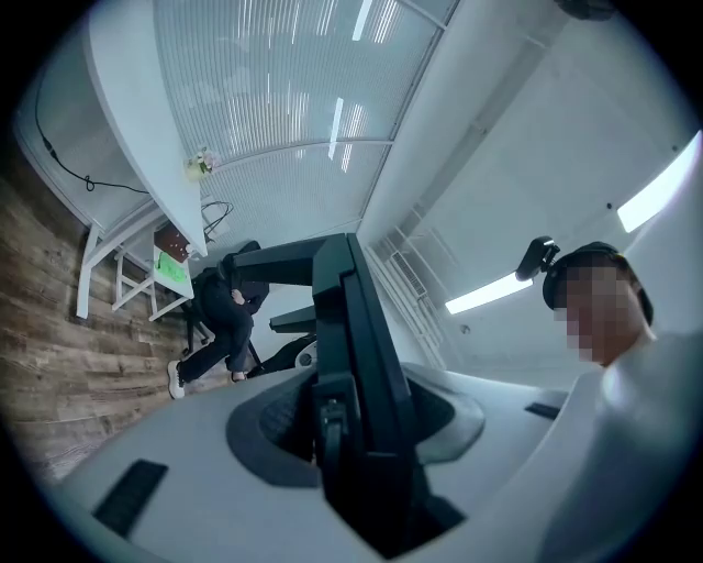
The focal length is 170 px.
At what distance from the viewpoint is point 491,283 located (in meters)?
1.441

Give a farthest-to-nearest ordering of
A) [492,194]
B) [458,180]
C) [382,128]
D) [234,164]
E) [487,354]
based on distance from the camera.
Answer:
[487,354]
[458,180]
[492,194]
[382,128]
[234,164]

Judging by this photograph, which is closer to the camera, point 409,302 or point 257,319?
point 257,319

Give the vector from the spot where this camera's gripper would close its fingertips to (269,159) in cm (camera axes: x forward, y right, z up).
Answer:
(77.2, -55.2, 85.6)

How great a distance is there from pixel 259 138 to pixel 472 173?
220.0 cm

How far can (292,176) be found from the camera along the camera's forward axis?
1100 mm

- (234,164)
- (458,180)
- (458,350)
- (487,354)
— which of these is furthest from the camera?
(458,350)

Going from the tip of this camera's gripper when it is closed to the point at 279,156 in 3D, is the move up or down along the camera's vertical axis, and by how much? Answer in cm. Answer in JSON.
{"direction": "up", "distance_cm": 88.8}

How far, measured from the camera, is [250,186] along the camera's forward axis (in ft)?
3.162

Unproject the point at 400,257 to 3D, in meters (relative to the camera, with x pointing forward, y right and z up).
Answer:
(2.721, 0.809, 0.404)

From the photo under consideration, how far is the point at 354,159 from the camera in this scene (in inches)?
49.62

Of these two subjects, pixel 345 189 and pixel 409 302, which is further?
pixel 409 302

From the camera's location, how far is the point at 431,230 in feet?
8.026

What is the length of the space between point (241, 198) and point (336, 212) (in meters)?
1.038

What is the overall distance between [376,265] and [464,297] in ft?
5.253

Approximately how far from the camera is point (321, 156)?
107.7cm

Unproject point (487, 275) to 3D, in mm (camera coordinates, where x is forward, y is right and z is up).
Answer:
(1946, 1879, 88)

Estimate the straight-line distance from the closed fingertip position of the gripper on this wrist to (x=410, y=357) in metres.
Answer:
3.175

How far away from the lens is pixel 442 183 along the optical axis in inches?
80.25

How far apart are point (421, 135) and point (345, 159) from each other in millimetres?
853

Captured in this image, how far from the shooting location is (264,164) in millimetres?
886

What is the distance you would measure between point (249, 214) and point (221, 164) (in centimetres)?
48.0

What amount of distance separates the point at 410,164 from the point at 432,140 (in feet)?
1.206

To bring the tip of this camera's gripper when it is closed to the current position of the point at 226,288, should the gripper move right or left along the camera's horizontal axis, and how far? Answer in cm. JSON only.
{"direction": "left", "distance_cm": 94.5}

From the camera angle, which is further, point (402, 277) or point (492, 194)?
point (402, 277)

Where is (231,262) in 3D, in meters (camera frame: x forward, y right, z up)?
(1.121, -0.941, 0.152)

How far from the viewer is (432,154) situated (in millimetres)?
1600
